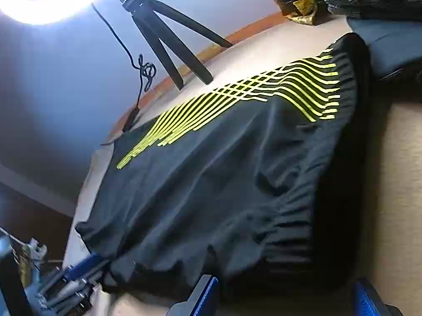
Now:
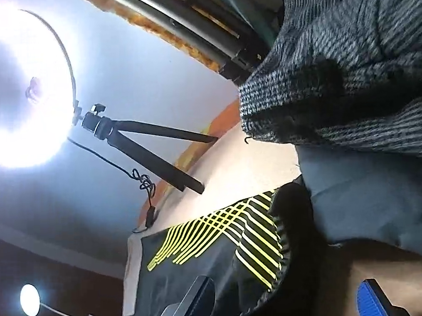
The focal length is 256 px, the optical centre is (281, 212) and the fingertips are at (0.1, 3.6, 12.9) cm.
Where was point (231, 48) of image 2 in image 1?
out of view
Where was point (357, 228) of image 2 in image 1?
[420, 52]
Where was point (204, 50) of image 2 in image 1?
out of view
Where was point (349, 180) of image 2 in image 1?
[405, 30]
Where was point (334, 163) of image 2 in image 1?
[388, 25]
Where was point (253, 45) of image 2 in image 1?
out of view
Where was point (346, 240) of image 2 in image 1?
[407, 63]
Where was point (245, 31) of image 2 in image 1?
out of view
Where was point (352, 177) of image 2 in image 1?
[407, 29]
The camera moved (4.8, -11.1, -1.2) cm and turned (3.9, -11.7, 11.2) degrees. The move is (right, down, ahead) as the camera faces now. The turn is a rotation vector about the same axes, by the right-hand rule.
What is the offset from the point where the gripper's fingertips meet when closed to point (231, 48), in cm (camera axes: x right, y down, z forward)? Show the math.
In image 1: out of view, so can't triangulate
Depth by eye ≈ 21.4 cm
Right of the camera ≈ -5.0 cm
Down from the camera ≈ -16.5 cm
From the fingertips = (right, down, depth) − fingertips = (-5.0, -16.5, 21.4) − (0.1, 3.6, 12.9) = (-5.1, -20.1, 8.5) cm
Is that point where the fingertips would close? no
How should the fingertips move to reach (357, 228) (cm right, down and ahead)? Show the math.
In image 1: (420, 52)
Lens distortion: too large to triangulate
Depth by eye ≈ 11.4 cm
Right of the camera = (x − centre x) × depth ÷ focal length = (357 − 281) × 11.4 ÷ 256 = 3.4 cm
Down from the camera = (y − centre y) × depth ÷ focal length = (228 − 212) × 11.4 ÷ 256 = 0.7 cm
From the fingertips = (right, down, depth) − fingertips = (3.4, 0.7, 11.4) − (0.1, 3.6, 12.9) = (3.3, -2.9, -1.5) cm
Is that point where the fingertips would close? no
